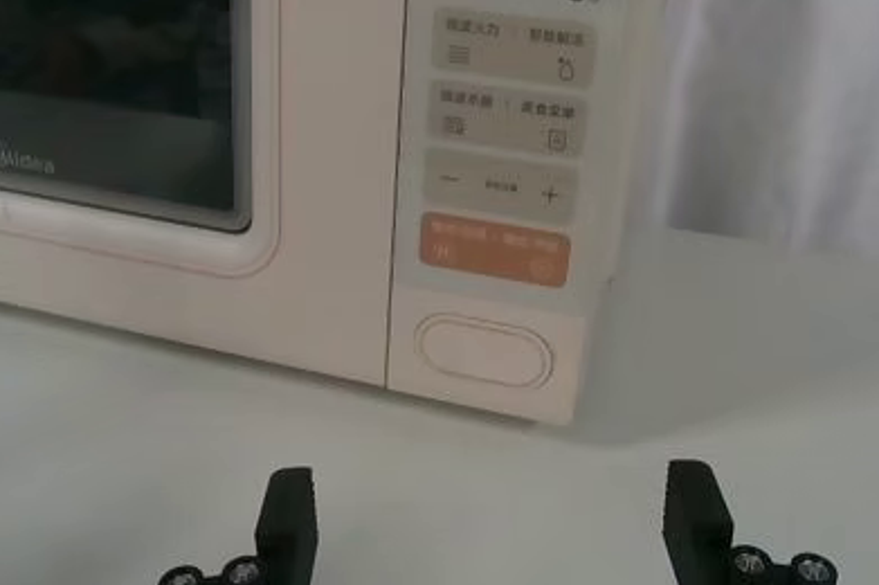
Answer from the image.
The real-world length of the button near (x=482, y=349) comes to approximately 5.6 centimetres.
